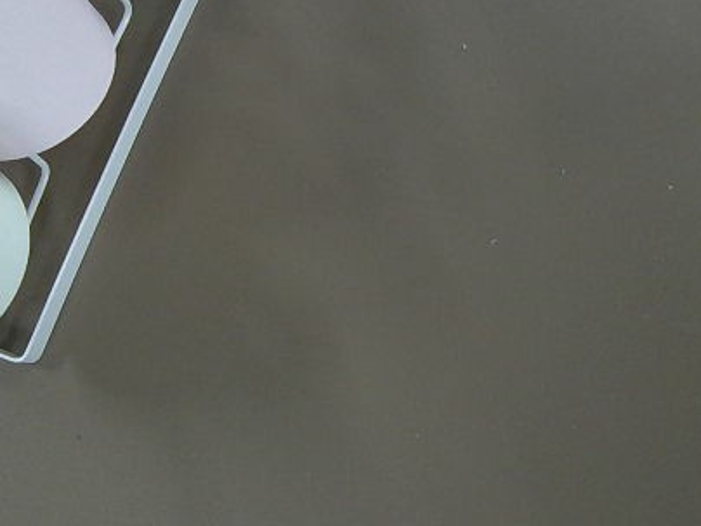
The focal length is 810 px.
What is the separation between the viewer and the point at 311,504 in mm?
356

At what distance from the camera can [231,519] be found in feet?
1.175

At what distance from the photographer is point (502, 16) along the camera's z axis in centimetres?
38.4

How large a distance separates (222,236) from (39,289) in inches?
3.49

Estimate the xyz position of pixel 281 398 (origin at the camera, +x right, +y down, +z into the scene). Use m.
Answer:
(-0.030, 0.060, 0.364)

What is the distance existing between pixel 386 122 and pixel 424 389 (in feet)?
0.410

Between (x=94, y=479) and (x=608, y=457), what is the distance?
224mm

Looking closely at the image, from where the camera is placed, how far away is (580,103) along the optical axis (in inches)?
14.75

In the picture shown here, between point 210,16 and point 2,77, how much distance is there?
0.152 meters

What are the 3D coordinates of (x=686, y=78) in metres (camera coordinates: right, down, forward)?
(0.158, -0.086, 0.373)

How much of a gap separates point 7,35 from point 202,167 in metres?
0.136

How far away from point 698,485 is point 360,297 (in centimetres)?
16.4

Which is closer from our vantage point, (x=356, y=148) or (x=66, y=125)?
(x=66, y=125)

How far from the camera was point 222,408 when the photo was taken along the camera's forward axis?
1.198 feet

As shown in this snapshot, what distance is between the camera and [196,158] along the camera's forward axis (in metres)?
0.384

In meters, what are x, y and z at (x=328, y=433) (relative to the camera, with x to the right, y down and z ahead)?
(-0.009, 0.074, 0.360)

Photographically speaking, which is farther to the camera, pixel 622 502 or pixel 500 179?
pixel 500 179

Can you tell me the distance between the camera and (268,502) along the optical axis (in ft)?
1.174

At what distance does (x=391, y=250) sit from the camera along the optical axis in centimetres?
37.1

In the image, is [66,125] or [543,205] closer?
[66,125]

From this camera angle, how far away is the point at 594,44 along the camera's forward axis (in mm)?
378

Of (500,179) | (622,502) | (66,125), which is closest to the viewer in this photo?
(66,125)

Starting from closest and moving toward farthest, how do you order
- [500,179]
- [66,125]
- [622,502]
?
[66,125]
[622,502]
[500,179]
